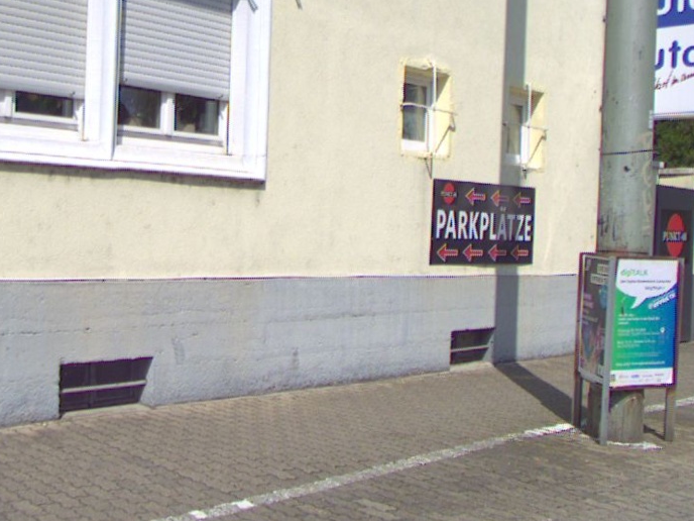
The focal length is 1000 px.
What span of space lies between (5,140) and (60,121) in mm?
616

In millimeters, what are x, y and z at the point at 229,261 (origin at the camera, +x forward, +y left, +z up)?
(7832, 912, -2)

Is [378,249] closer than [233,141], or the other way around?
[233,141]

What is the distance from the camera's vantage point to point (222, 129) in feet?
26.4

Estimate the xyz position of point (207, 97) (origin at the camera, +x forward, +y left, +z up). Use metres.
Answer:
(8.33, 1.16, 1.31)

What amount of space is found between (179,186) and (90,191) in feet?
2.71

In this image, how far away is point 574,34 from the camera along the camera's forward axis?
12.1 metres

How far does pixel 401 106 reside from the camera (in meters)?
9.54

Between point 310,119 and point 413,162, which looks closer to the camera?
point 310,119

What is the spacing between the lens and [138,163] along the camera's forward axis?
7.02m

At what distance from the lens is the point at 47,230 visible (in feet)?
21.1

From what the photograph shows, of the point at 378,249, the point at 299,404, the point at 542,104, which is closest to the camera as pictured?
the point at 299,404

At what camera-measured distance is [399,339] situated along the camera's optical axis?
9.57m

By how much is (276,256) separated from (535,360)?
4.04 m

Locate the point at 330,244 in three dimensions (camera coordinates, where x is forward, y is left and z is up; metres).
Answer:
(8.80, 0.16, 0.13)

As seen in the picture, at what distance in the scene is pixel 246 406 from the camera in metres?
7.43

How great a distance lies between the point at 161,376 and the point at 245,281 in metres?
1.09

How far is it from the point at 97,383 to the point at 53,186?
1.39 metres

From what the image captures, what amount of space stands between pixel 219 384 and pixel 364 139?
2657mm

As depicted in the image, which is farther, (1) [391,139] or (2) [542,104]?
(2) [542,104]

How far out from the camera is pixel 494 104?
10797mm

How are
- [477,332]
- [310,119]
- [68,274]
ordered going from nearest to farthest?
[68,274] < [310,119] < [477,332]

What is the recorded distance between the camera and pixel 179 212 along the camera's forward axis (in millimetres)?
7361
